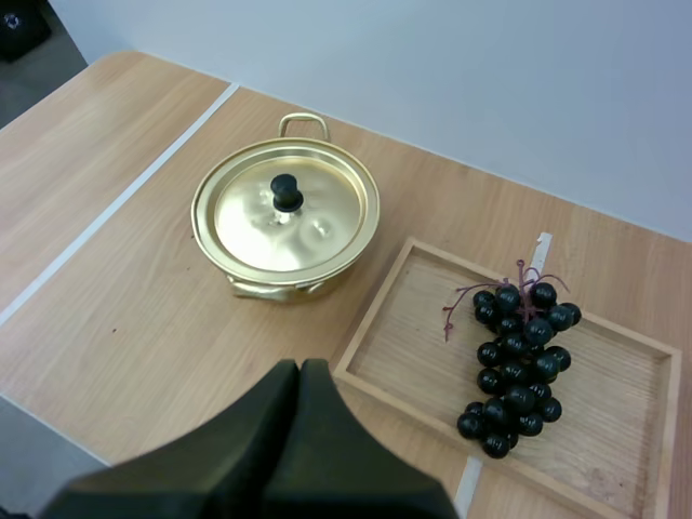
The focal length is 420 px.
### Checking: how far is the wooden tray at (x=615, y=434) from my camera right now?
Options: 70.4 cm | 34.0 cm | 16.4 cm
34.0 cm

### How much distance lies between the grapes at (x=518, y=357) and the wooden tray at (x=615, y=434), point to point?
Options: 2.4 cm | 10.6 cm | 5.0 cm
10.6 cm

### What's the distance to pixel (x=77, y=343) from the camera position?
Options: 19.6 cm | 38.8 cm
38.8 cm

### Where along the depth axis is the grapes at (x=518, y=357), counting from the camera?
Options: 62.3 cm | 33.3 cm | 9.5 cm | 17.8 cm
33.3 cm

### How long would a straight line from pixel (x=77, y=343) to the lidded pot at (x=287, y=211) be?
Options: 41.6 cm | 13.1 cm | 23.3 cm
23.3 cm

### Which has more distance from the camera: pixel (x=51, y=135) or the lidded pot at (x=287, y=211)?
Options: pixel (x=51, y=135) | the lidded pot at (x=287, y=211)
pixel (x=51, y=135)

